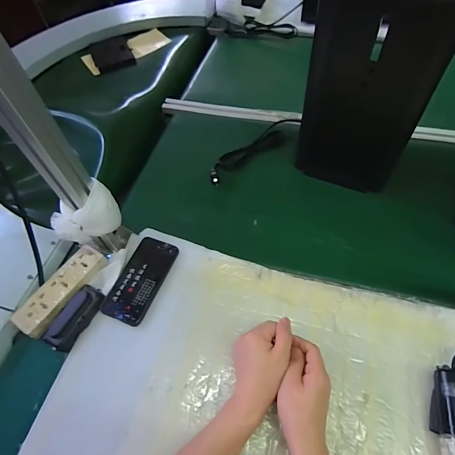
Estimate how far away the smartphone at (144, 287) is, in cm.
55.1
